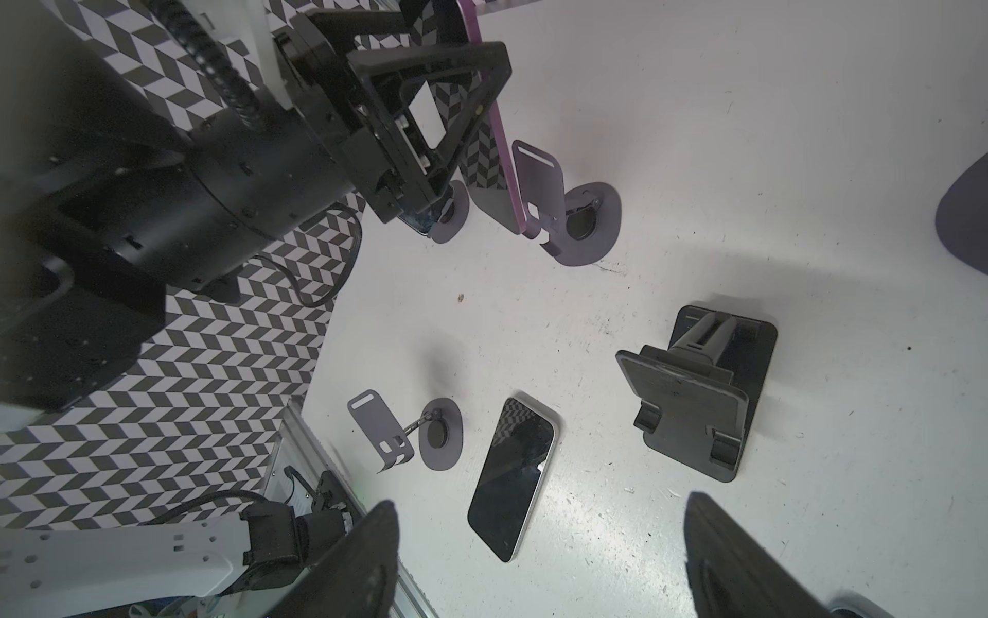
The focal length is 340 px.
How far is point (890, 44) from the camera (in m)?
0.239
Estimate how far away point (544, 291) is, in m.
0.375
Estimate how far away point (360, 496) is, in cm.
51.3
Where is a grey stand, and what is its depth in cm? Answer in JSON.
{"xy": [440, 439], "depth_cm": 42.4}
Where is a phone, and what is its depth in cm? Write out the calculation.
Position in the image: (526, 430)
Opposite edges: (487, 545), (537, 402)
Apparent span = √((537 - 487)² + (545 - 402)²) = 151 px
True span ≈ 15.1 cm
Distance = focal length · true span / apparent span = 340 · 15.1 / 151 = 34.0 cm
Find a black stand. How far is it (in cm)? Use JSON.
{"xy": [698, 384], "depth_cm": 17.0}
